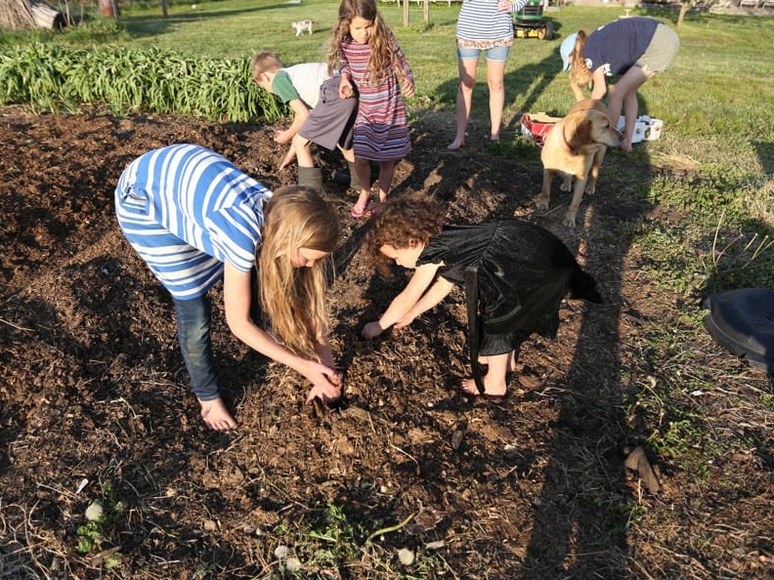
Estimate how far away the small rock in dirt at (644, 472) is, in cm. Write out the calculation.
Edge pixels: (633, 449), (656, 493)
Physical span ≈ 21.4 cm
Span in the image = √((656 - 633)² + (493 - 449)²) = 50 px
Focal length ≈ 560 px
Depth = focal length × physical span / span in the image = 560 × 21.4 / 50 = 239.7 cm
